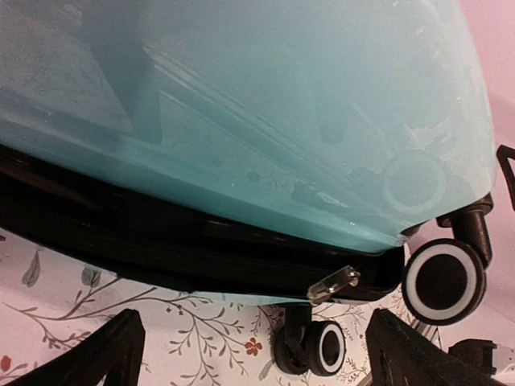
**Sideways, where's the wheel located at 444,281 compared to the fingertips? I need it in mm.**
Right by 111 millimeters.

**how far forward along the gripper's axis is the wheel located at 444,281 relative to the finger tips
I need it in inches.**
1.2 inches.

